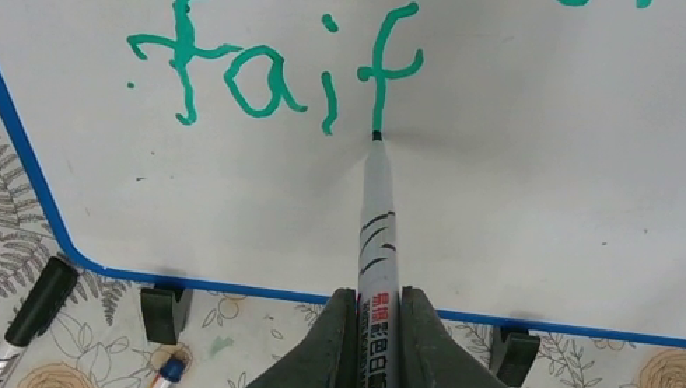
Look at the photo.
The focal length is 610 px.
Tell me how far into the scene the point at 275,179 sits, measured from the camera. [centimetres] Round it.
roughly 21cm
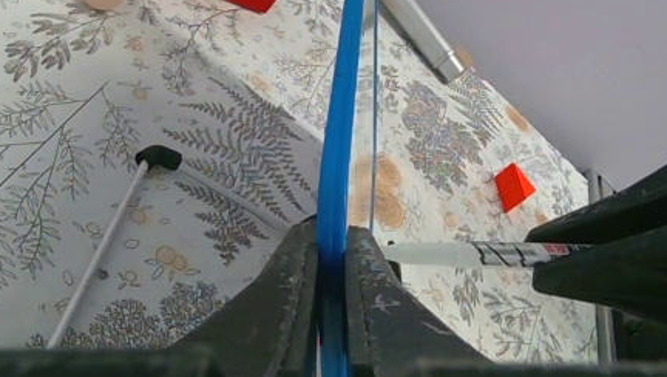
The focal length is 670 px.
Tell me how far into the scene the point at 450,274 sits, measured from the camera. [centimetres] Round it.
roughly 49cm
